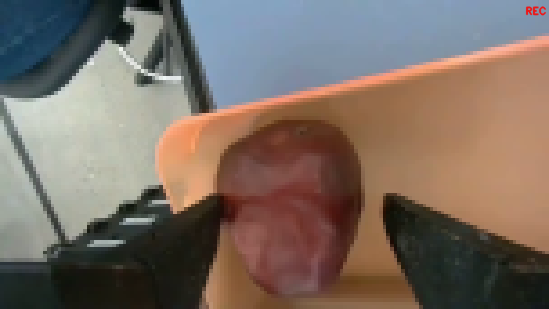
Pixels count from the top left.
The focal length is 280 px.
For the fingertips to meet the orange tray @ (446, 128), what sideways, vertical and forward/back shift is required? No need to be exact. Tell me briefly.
About 0.07 m right, 0.02 m up and 0.03 m forward.
